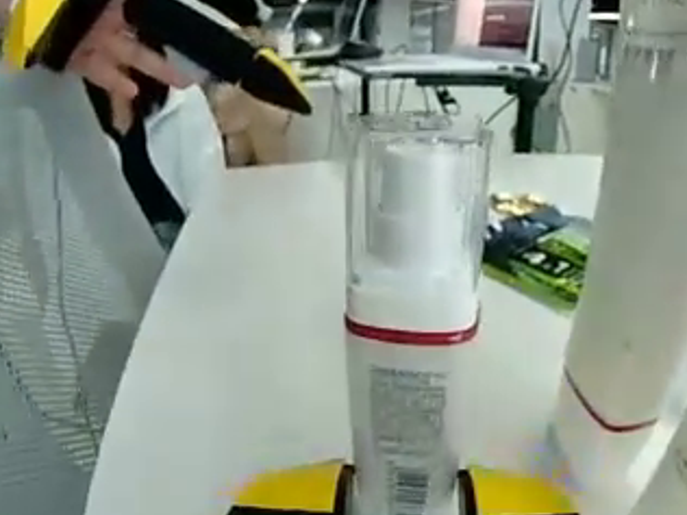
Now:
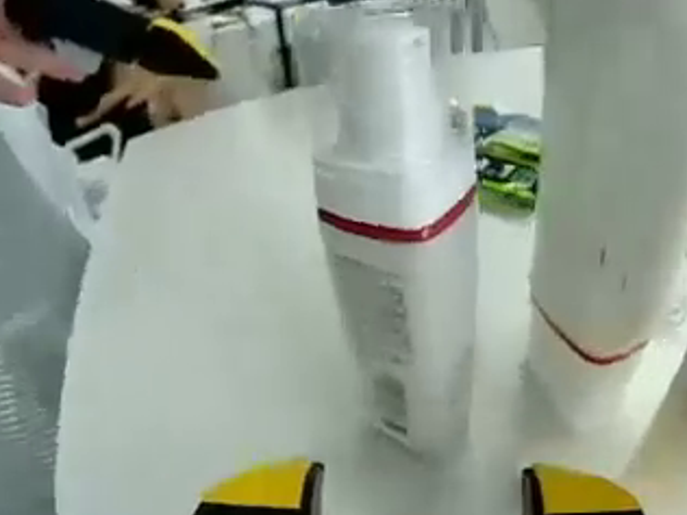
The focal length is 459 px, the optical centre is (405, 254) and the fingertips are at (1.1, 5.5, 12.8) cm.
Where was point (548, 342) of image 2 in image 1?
[574, 411]
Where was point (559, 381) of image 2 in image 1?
[578, 446]
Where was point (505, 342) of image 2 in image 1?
[537, 414]
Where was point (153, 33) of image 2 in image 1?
[258, 62]
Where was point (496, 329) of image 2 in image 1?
[532, 402]
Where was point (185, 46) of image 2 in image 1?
[286, 81]
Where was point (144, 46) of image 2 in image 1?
[248, 72]
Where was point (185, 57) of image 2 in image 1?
[285, 91]
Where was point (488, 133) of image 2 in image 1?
[549, 230]
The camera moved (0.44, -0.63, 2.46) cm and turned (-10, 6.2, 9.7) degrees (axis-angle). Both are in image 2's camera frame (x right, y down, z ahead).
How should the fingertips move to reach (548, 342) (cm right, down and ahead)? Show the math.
In image 1: (574, 411)
Lens distortion: too large to triangulate
Depth: about 13.3 cm
Right of the camera: about 4.4 cm
Down from the camera: about 2.7 cm
From the fingertips = (right, down, depth) - fingertips = (4.4, 2.7, 13.3) - (1.1, 5.5, 12.8) = (3.3, -2.8, 0.5) cm
Is that point where the fingertips would close? no
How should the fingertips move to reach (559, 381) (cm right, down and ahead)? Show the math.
In image 1: (578, 446)
Lens distortion: too large to triangulate
Depth: about 13.4 cm
Right of the camera: about 4.8 cm
Down from the camera: about 4.0 cm
From the fingertips = (right, down, depth) - fingertips = (4.8, 4.0, 13.4) - (1.1, 5.5, 12.8) = (3.7, -1.5, 0.6) cm
Is that point where the fingertips would close? maybe
